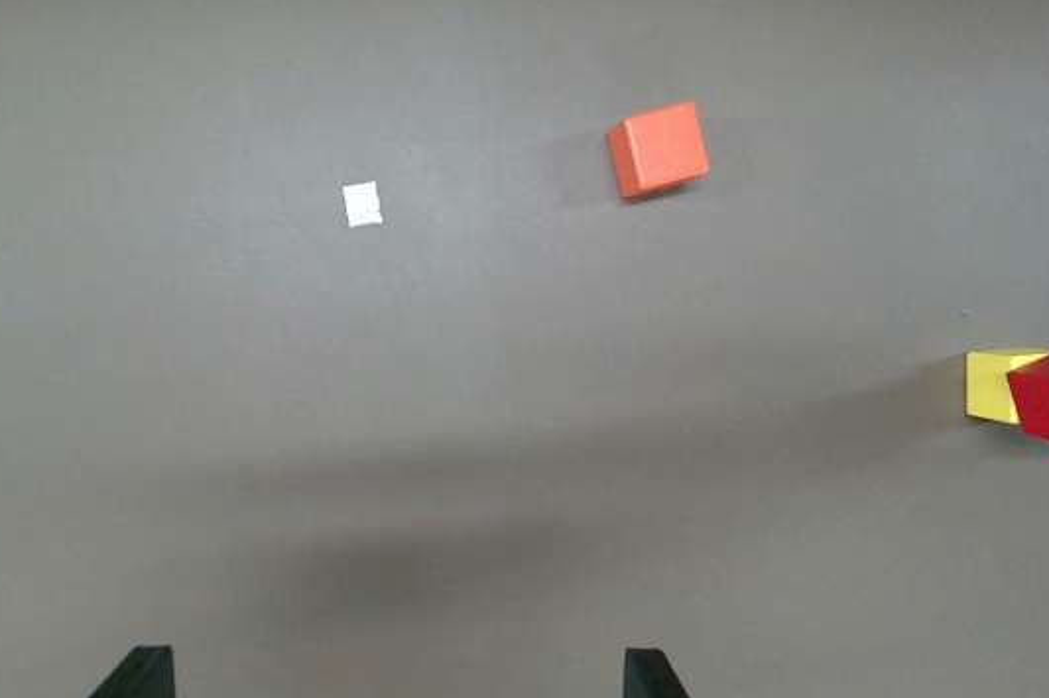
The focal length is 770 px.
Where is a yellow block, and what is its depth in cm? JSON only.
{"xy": [987, 364], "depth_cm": 56.8}
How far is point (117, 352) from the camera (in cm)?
55.6
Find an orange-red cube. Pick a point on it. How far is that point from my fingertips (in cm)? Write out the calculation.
Where the fingertips would meet: at (401, 666), depth ≈ 16.4 cm
Orange-red cube: at (654, 144), depth ≈ 51.2 cm
Ahead = object depth - fingertip depth = 51.2 - 16.4 = 34.8 cm
Right of the fingertips ≈ 14.8 cm
Down from the fingertips ≈ -22.0 cm
Total distance = sqrt(ahead^2 + right^2 + down^2) = sqrt(34.8^2 + 14.8^2 + (-22.0)^2) = 43.8 cm
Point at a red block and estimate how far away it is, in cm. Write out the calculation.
Location: (1040, 384)
Edges: (1040, 360), (1040, 437)
Size in pixels = 437 - 360 = 77 px
Actual size ≈ 5.3 cm
Depth = focal length * actual size / size in pixels = 770 * 5.3 / 77 = 53.0 cm
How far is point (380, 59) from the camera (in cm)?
54.4
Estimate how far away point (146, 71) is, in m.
0.537
